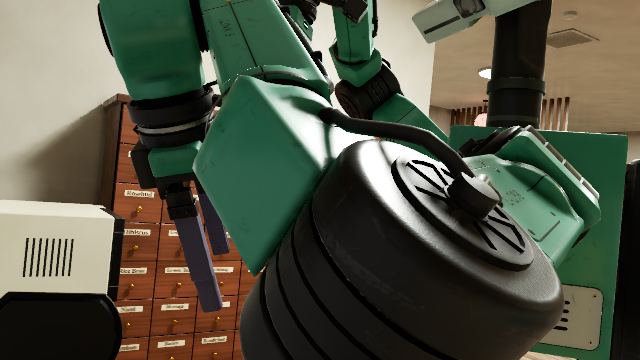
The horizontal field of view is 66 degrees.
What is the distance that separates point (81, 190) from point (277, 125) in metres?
2.387

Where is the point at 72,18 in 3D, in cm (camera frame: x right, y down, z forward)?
(-113.6, -74.2, 225.3)

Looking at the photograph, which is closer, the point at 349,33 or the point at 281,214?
the point at 281,214

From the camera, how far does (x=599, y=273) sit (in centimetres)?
44.6

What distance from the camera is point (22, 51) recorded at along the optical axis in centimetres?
215.5

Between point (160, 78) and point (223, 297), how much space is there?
207.5cm

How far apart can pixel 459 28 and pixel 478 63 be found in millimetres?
5043

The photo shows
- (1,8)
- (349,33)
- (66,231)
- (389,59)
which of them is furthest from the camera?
(389,59)

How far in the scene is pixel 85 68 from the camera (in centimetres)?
229.0

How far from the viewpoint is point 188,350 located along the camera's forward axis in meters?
2.238

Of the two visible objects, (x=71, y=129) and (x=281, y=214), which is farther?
(x=71, y=129)

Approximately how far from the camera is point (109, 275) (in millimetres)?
1477

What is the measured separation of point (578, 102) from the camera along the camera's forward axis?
264.95 inches

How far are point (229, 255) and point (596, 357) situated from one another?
200.9 cm

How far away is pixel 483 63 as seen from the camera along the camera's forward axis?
5261mm

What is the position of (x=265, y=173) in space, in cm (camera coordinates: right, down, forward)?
(-2.1, -0.2, 18.8)

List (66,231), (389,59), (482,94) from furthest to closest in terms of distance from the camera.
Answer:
1. (482,94)
2. (389,59)
3. (66,231)

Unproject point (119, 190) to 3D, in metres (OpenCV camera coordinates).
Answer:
(-0.839, 0.044, 2.054)

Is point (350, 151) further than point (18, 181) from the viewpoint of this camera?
No

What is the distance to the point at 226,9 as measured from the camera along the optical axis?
12.52 inches

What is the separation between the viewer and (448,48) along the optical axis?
15.909 feet

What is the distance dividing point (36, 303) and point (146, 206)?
68.61 inches

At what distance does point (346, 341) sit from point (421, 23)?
1.888ft
